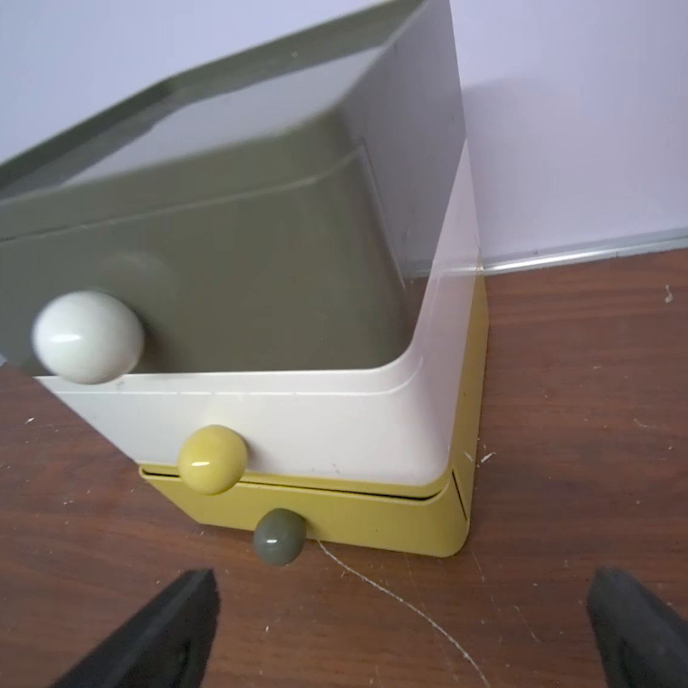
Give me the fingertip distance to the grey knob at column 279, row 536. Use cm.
That's about 14.5 centimetres.
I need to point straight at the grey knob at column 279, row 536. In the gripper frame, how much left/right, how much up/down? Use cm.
Move 6.0 centimetres left and 9.0 centimetres down.
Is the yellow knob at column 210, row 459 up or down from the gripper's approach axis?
Go down.
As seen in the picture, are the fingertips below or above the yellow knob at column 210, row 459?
In the picture, the fingertips are below the yellow knob at column 210, row 459.
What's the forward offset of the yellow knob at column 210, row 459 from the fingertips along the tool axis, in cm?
The yellow knob at column 210, row 459 is 7.7 centimetres ahead.
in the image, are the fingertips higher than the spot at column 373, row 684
Yes.
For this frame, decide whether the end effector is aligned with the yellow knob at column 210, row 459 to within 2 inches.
no
